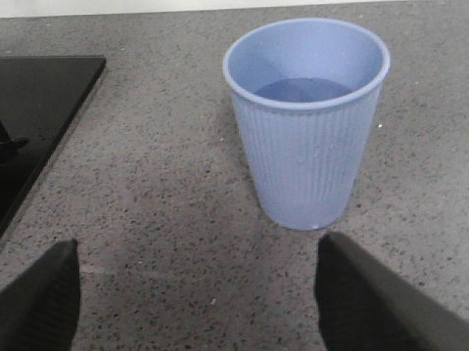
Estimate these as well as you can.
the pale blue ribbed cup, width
About 7.3 cm

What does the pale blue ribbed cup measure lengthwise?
About 11.7 cm

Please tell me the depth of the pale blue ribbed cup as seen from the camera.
About 22.1 cm

